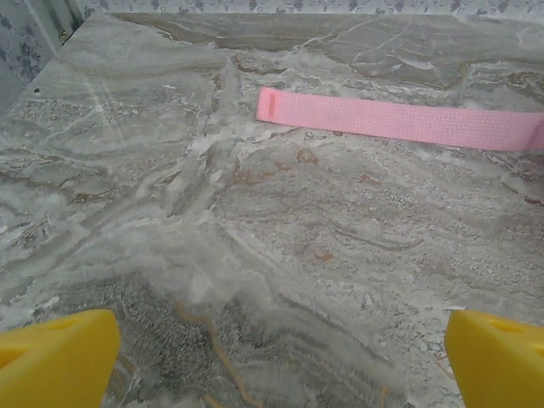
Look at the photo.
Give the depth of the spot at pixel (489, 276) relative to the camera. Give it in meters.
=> 0.167 m
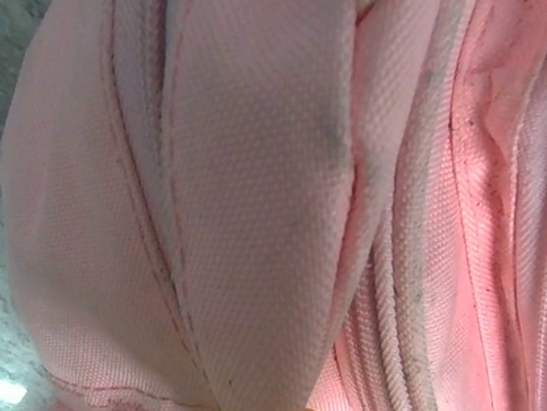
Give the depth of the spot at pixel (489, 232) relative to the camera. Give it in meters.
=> 0.092 m
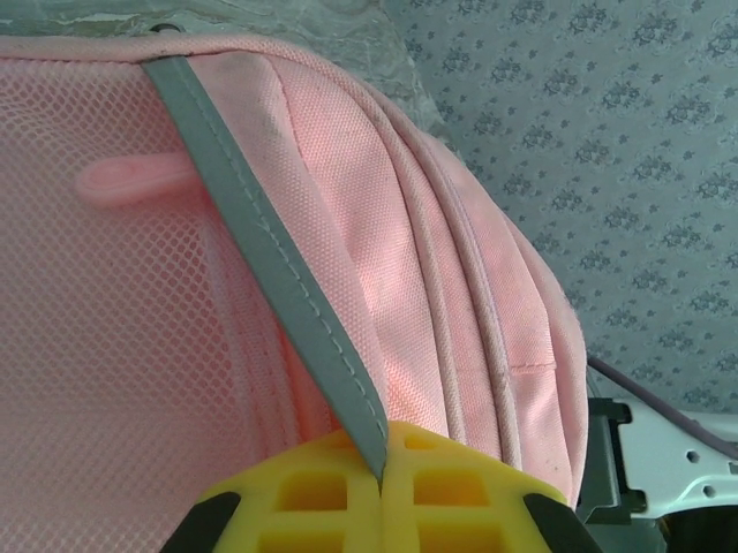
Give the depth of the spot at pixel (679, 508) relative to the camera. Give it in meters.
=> 0.238 m
